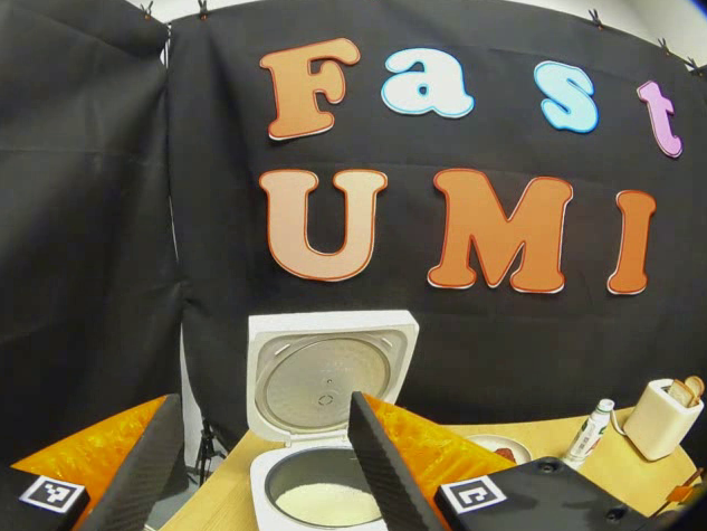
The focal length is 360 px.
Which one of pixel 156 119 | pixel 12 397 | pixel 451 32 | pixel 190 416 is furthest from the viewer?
pixel 190 416

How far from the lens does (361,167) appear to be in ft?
2.775

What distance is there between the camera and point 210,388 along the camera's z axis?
1.025m

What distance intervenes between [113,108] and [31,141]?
280mm

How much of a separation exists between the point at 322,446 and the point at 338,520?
0.487ft

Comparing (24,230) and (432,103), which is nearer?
(24,230)

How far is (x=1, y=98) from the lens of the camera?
353mm

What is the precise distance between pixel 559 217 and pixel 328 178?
0.596 metres

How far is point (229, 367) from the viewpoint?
102.2cm

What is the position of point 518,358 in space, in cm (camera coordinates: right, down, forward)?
(44.9, 27.0, 84.5)

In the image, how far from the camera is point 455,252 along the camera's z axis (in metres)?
0.836

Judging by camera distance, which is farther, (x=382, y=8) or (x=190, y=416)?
(x=190, y=416)

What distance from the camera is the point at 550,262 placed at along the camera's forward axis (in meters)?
0.800

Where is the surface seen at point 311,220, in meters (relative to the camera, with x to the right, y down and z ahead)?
(-0.105, -0.128, 0.890)

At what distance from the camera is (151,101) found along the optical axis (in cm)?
80.7

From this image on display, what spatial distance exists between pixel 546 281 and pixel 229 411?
1.049 metres

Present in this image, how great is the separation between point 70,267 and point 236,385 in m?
0.664

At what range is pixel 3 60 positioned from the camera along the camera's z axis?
322 mm

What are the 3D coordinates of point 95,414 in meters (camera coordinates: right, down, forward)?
(-0.591, 0.426, 0.624)

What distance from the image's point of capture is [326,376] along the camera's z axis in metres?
0.470

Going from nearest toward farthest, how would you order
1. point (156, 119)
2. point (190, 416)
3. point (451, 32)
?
point (451, 32), point (156, 119), point (190, 416)

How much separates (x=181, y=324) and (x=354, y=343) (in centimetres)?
73.2
